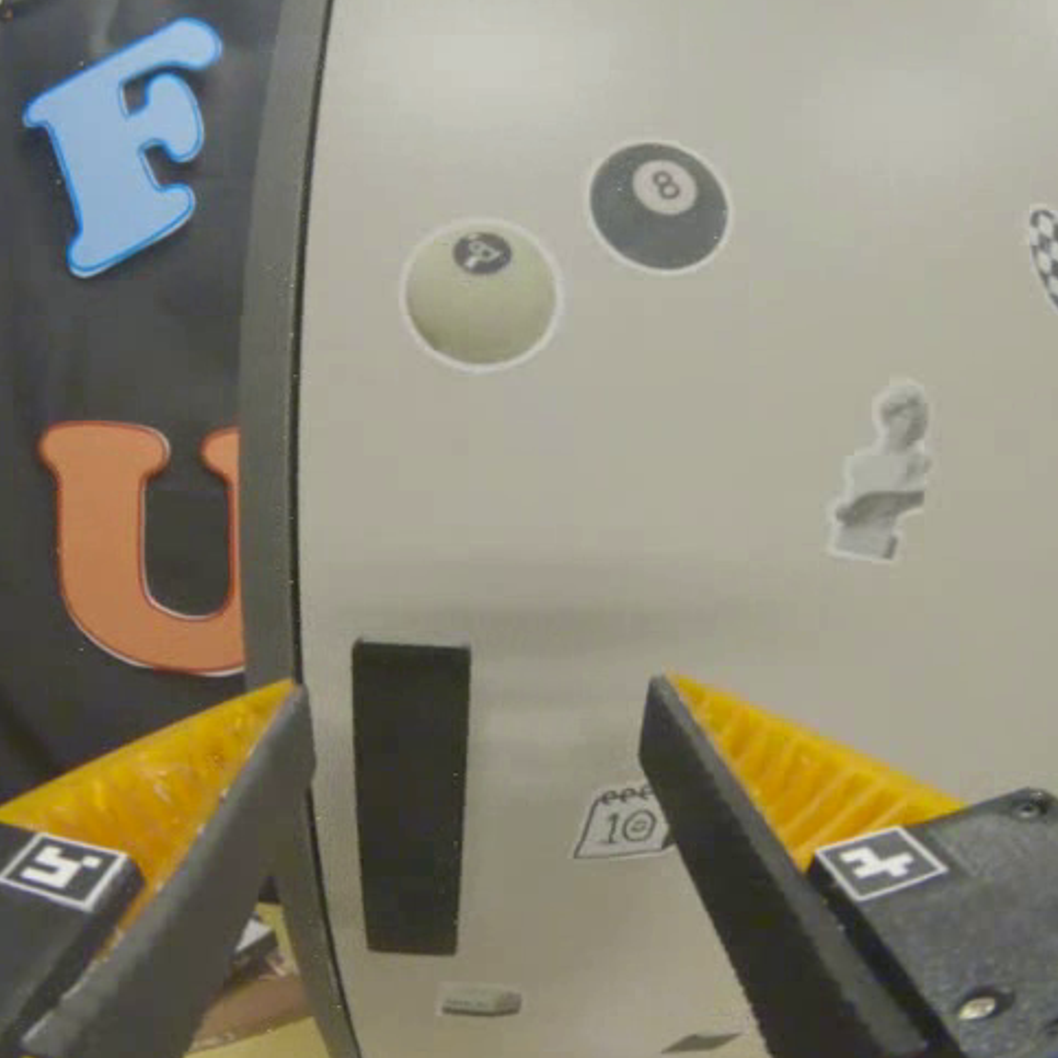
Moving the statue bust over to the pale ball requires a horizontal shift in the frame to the left.
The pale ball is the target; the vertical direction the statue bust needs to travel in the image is up.
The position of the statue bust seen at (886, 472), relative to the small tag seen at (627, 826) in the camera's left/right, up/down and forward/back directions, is 78 mm to the right, 131 mm up and 2 mm forward.
